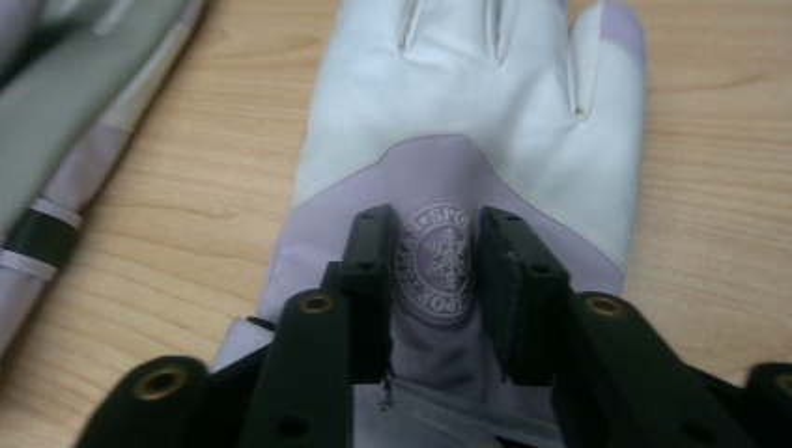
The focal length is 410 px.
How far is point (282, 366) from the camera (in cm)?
5.5
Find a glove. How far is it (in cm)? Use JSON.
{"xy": [477, 107], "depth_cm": 12.2}
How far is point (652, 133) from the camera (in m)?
0.147
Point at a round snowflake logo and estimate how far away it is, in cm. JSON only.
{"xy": [432, 247], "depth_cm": 9.7}
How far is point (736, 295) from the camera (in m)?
0.120
